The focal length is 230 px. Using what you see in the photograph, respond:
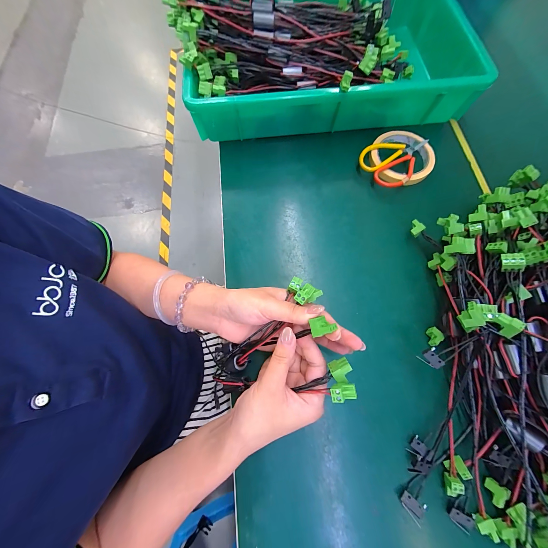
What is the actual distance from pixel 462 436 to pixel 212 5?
625mm

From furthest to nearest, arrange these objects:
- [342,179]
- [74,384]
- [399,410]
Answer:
[342,179]
[399,410]
[74,384]

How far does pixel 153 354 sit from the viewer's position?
0.982ft

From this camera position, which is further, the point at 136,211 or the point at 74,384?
the point at 136,211

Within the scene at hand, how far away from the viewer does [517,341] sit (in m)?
0.210

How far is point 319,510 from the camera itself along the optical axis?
0.761ft

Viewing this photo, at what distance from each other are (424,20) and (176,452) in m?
0.793

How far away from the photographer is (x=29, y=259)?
0.178 metres

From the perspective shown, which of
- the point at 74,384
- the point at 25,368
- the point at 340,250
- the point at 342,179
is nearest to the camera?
the point at 25,368

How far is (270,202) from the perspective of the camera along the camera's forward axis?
352 mm

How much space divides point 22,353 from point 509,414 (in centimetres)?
41.8

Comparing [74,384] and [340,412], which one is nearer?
[74,384]

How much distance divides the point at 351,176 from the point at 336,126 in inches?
3.54

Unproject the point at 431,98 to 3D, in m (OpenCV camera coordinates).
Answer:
(0.227, -0.253, 0.335)

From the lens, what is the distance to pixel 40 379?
17.7 centimetres

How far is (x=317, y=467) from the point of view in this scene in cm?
24.3

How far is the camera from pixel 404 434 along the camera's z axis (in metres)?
0.250

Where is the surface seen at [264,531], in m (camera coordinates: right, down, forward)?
(-0.010, 0.254, 0.228)

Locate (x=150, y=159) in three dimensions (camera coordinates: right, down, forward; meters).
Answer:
(-0.801, -0.739, 1.499)

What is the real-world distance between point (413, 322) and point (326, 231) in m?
0.163

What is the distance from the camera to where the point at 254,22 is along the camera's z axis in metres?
0.316

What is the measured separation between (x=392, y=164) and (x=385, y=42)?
0.551 ft
